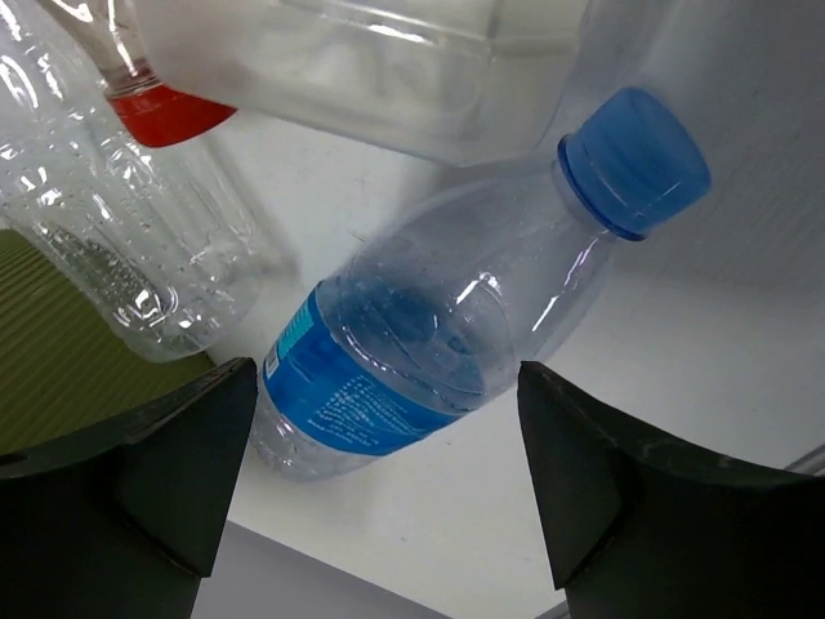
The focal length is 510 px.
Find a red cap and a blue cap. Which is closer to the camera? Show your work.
Red cap: pixel (161, 116), depth: about 15.0 cm
Blue cap: pixel (634, 167), depth: about 11.0 cm
Compare the depths: 11.0 < 15.0
Closer to the camera: blue cap
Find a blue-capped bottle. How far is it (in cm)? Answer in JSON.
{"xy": [417, 334], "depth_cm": 17.5}
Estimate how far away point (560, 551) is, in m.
0.108
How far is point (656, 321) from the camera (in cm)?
18.4
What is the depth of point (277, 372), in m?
0.208
